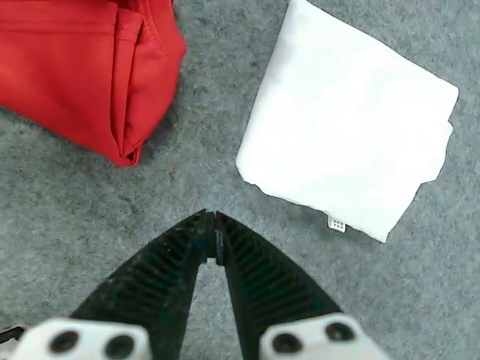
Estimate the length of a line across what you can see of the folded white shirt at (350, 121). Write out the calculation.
Real size ≈ 13.7 cm
Endpoints: (314, 209), (383, 43)
Apparent size = √((383 − 314)² + (209 − 43)²) = 180 px
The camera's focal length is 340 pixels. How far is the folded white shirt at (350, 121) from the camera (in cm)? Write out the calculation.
Depth = focal length × real size ÷ apparent size = 340 × 13.7 ÷ 180 = 25.9 cm
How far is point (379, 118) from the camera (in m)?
0.262
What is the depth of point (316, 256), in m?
0.288
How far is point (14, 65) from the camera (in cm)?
20.2
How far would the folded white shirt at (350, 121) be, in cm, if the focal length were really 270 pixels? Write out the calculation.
Depth = focal length × real size ÷ apparent size = 270 × 13.7 ÷ 180 = 20.6 cm
